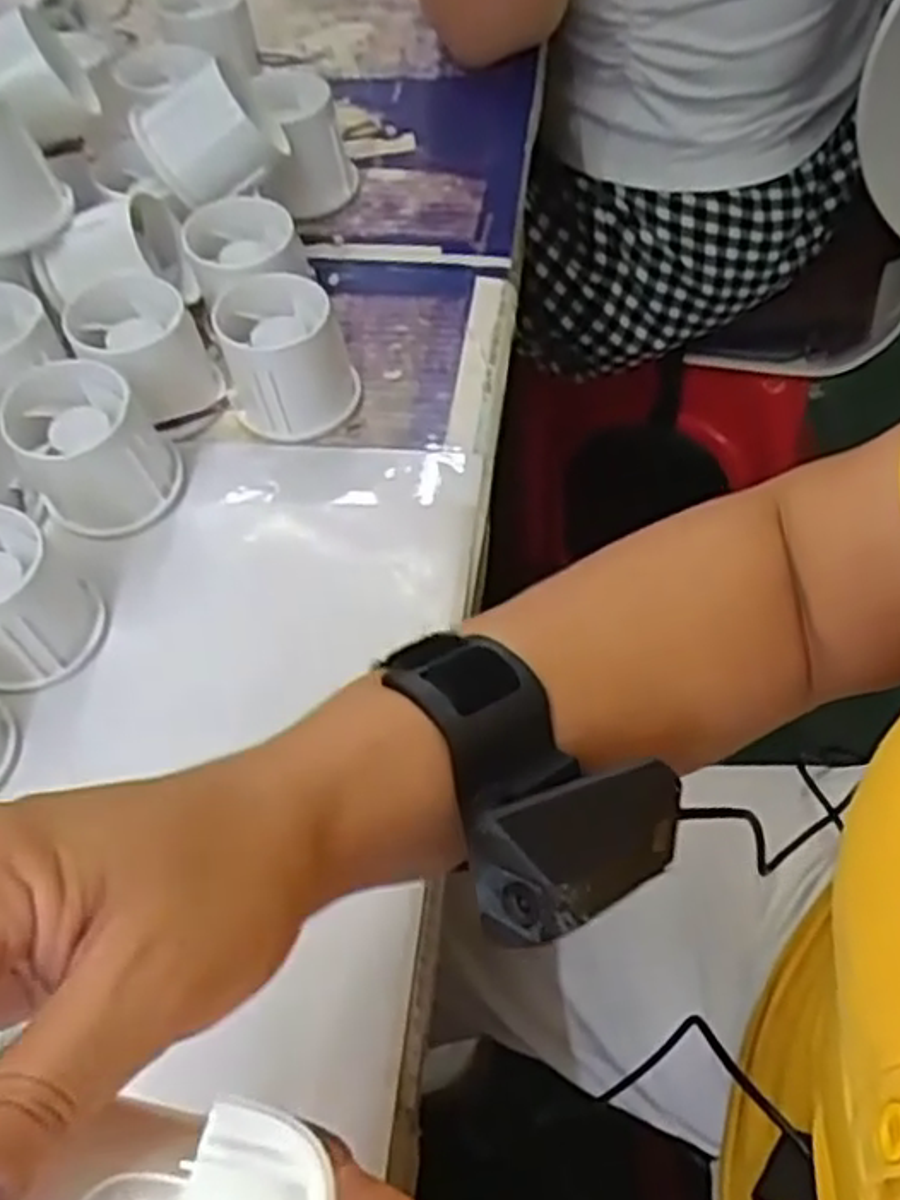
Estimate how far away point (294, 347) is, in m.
0.44
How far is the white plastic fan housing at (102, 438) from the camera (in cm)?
43.8
